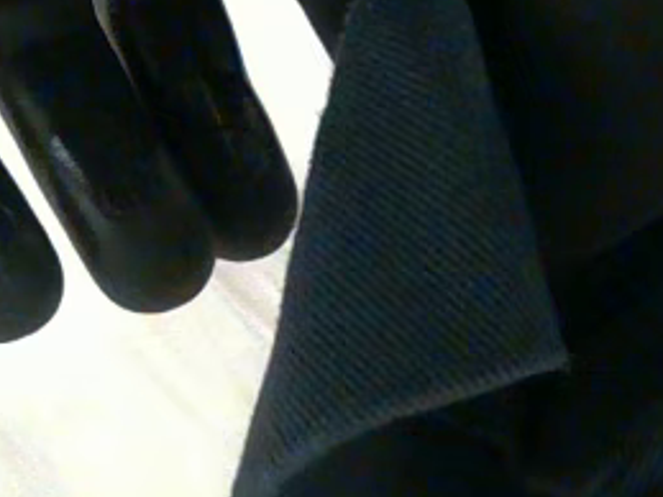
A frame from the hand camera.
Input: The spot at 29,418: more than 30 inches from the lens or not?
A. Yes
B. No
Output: B
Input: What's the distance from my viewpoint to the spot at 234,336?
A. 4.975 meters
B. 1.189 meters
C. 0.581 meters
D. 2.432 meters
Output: C
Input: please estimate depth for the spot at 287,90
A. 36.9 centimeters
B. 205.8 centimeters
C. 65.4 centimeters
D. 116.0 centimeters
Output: C
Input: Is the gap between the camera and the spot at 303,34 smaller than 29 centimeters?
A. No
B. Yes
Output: A
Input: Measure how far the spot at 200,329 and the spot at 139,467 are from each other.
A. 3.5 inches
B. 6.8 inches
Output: A
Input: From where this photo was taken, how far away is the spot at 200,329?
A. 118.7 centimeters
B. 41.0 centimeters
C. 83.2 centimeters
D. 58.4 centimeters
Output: D
